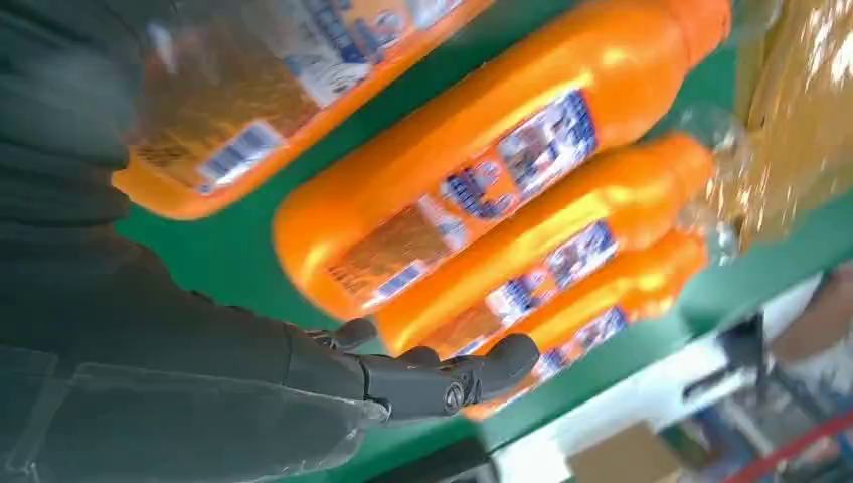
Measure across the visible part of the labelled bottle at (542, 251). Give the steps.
Real span ≈ 26.8 cm
Edge pixels: (387, 346), (708, 150)
Span in the image = sqrt((708 - 387)^2 + (346 - 150)^2) = 376 px
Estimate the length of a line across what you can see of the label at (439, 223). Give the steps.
Real span ≈ 15.7 cm
Edge pixels: (348, 291), (590, 114)
Span in the image = sqrt((590 - 348)^2 + (291 - 114)^2) = 300 px
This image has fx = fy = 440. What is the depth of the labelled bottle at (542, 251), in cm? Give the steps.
Distance from the camera = focal length * real span / span in the image = 440 * 26.8 / 376 = 31.4 cm
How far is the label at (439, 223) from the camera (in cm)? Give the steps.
Distance from the camera = focal length * real span / span in the image = 440 * 15.7 / 300 = 23.0 cm
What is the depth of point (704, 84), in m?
0.32
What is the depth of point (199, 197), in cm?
17.3
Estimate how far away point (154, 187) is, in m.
0.16
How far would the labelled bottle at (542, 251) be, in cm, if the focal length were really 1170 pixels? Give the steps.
Distance from the camera = focal length * real span / span in the image = 1170 * 26.8 / 376 = 83.4 cm
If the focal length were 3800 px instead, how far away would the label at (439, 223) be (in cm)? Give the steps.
Distance from the camera = focal length * real span / span in the image = 3800 * 15.7 / 300 = 198.9 cm
